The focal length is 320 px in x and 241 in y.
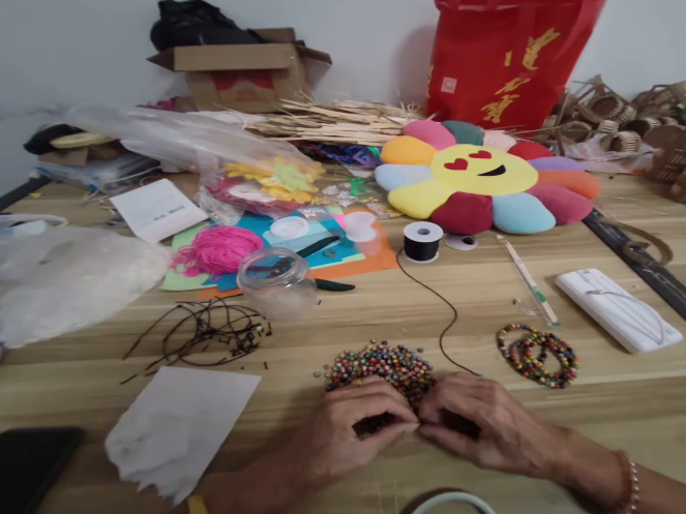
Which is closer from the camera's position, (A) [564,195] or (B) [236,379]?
(B) [236,379]

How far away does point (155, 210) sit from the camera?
59.0 cm

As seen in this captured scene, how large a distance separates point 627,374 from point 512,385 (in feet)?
0.45

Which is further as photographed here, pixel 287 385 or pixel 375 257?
pixel 375 257

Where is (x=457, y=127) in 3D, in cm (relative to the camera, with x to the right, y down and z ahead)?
(27.3, -41.4, 70.4)

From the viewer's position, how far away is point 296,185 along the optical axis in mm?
637

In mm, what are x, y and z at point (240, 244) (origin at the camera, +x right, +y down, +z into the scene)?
(-150, -26, 515)

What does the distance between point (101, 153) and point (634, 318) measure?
3.348ft

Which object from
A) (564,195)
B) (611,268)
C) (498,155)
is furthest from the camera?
(498,155)

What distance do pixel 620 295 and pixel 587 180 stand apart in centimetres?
37.0

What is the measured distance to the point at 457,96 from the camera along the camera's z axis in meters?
0.70

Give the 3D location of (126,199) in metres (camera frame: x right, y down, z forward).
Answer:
(-0.373, -0.137, 0.626)

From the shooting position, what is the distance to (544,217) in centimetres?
51.5

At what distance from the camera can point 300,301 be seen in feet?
1.46

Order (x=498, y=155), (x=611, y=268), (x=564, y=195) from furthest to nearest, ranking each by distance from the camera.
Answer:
(x=498, y=155)
(x=564, y=195)
(x=611, y=268)

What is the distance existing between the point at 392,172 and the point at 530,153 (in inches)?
13.78

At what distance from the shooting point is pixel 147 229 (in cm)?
57.8

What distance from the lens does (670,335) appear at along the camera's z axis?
1.092 ft

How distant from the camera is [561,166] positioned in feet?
2.08

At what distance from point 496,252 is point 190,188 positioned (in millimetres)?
648

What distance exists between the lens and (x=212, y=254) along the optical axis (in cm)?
49.7

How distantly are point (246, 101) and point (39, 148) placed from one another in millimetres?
424

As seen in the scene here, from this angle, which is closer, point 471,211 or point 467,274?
point 467,274
